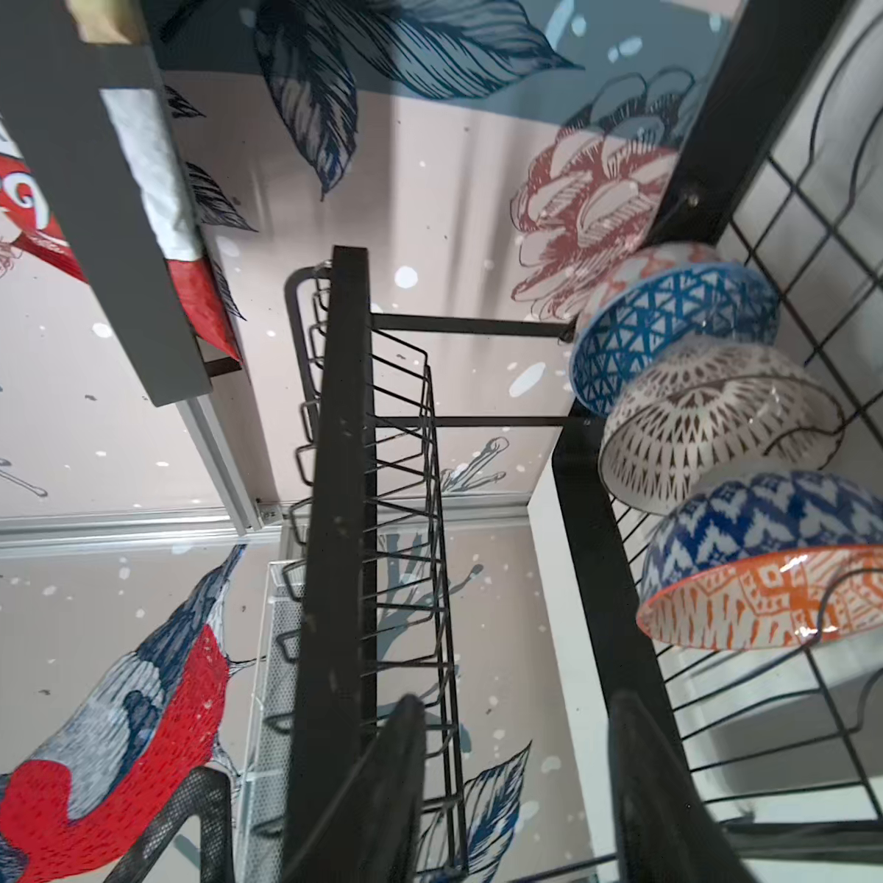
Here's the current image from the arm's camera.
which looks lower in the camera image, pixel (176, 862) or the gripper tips pixel (176, 862)
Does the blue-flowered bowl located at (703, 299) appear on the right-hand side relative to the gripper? yes
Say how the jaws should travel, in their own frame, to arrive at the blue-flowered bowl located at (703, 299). 91 mm to the right; 35 mm up; 185 mm forward
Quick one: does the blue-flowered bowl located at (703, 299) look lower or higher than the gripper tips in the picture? higher
